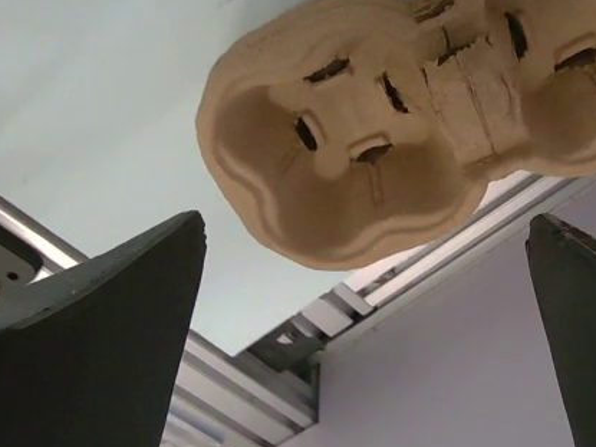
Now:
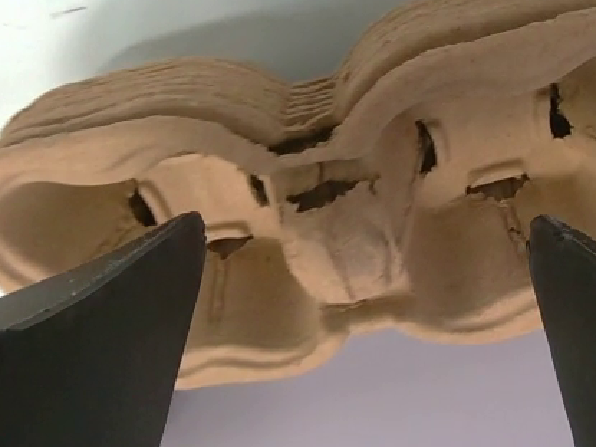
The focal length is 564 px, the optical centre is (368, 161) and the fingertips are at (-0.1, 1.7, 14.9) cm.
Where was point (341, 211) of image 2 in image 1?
[470, 56]
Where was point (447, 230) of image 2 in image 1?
[546, 100]
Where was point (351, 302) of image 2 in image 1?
[486, 153]
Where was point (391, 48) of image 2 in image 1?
out of view
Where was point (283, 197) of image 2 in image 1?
[425, 60]
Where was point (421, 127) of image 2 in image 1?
[509, 18]
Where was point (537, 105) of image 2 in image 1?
out of view
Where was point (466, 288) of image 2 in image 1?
[573, 131]
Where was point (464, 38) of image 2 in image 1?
out of view
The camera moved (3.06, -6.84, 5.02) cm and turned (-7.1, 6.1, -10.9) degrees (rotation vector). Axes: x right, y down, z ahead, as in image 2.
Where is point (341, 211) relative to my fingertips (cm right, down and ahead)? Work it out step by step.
Same point in image 1: (470, 56)
Lens distortion: small
With the camera's turn undone = (470, 56) rotated by (7.1, -6.1, 10.9) degrees = (436, 0)
Disparity in y = 0 − 211 = -211 px
Pixels from centre = 0 − 161 = -161 px
Depth = (focal length × move down − pixels from centre × move ahead) / disparity = (564 × (-6.84) − (-161) × 5.02) / (-211) = (-3857.76 − (-808.22)) / (-211) = -3049.54 / (-211) = 14.5 cm
Right of the camera = (x − centre x) × depth / focal length = (341 − 368) × 14.5 / 564 = -0.7 cm
Down from the camera = (y − centre y) × depth / focal length = (211 − 161) × 14.5 / 564 = 1.3 cm
Offset = (right, down, depth) − fingertips = (-0.7, 1.3, 14.5) − (-0.1, 1.7, 14.9) = (-0.6, -0.4, -0.4) cm
If I closed now, would that point be between the fingertips? yes
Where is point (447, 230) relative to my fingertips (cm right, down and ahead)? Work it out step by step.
Same point in image 1: (546, 100)
Lens distortion: small
With the camera's turn undone = (546, 100) rotated by (7.1, -6.1, 10.9) degrees = (499, 60)
Disparity in y = 60 − 230 = -170 px
Pixels from centre = 60 − 161 = -101 px
Depth = (focal length × move down − pixels from centre × move ahead) / disparity = (564 × (-6.84) − (-101) × 5.02) / (-170) = (-3857.76 − (-507.02)) / (-170) = -3350.74 / (-170) = 19.7 cm
Right of the camera = (x − centre x) × depth / focal length = (447 − 368) × 19.7 / 564 = 2.8 cm
Down from the camera = (y − centre y) × depth / focal length = (230 − 161) × 19.7 / 564 = 2.4 cm
Offset = (right, down, depth) − fingertips = (2.8, 2.4, 19.7) − (-0.1, 1.7, 14.9) = (2.9, 0.7, 4.8) cm
If I closed now, would that point be between the fingertips? no
